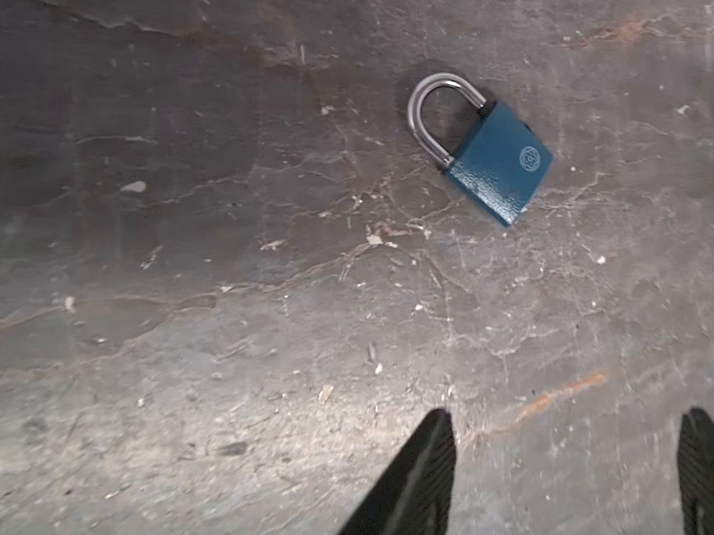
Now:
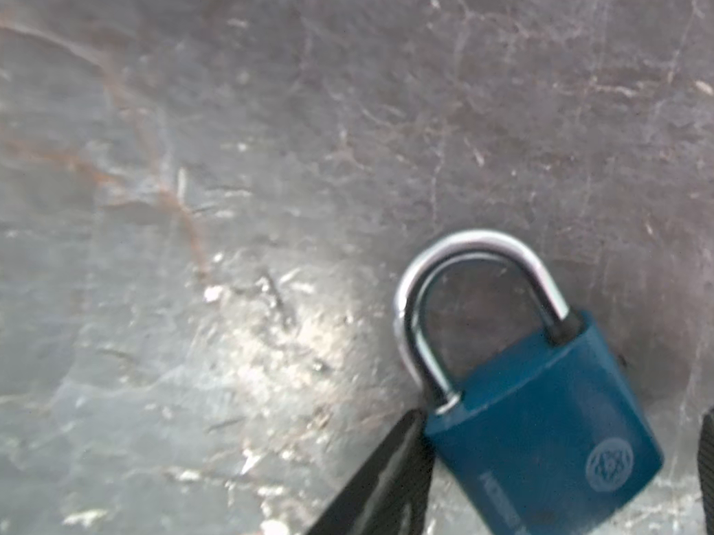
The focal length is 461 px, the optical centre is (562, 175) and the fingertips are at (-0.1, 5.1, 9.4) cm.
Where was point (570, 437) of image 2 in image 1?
[508, 149]
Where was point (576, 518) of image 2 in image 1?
[523, 188]
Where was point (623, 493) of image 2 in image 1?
[540, 171]
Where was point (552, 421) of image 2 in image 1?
[503, 141]
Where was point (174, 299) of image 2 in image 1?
[306, 115]
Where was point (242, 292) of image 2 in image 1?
[340, 108]
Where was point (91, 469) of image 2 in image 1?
[273, 216]
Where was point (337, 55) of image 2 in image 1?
out of view
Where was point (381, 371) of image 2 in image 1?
[414, 145]
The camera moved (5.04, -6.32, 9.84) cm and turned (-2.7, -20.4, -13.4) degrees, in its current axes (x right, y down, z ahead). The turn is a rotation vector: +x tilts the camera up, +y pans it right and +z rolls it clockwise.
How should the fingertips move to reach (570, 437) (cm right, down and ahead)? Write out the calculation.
Same point in image 1: (508, 149)
Lens distortion: small
Without the rotation = (508, 149) rotated by (2.7, 20.4, 13.4) degrees = (684, 134)
Parallax in y = 134 - 437 = -303 px
Pixels from centre = 134 - 175 = -41 px
Depth = (focal length * move down - pixels from centre * move ahead) / parallax = (461 * (-6.32) - (-41) * 9.84) / (-303) = (-2913.52 - (-403.44)) / (-303) = -2510.08 / (-303) = 8.3 cm
Right of the camera ~ 0.1 cm
Down from the camera ~ 4.4 cm
From the fingertips = (right, down, depth) - fingertips = (0.1, 4.4, 8.3) - (-0.1, 5.1, 9.4) = (0.2, -0.7, -1.1) cm
Between the fingers? maybe
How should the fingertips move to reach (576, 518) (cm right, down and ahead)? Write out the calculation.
Same point in image 1: (523, 188)
Lens distortion: small
Without the rotation = (523, 188) rotated by (2.7, 20.4, 13.4) degrees = (689, 176)
Parallax in y = 176 - 518 = -342 px
Pixels from centre = 176 - 175 = 1 px
Depth = (focal length * move down - pixels from centre * move ahead) / parallax = (461 * (-6.32) - 1 * 9.84) / (-342) = (-2913.52 - 9.84) / (-342) = -2923.36 / (-342) = 8.5 cm
Right of the camera ~ 0.3 cm
Down from the camera ~ 6.0 cm
From the fingertips = (right, down, depth) - fingertips = (0.3, 6.0, 8.5) - (-0.1, 5.1, 9.4) = (0.4, 0.9, -0.9) cm
Between the fingers? yes
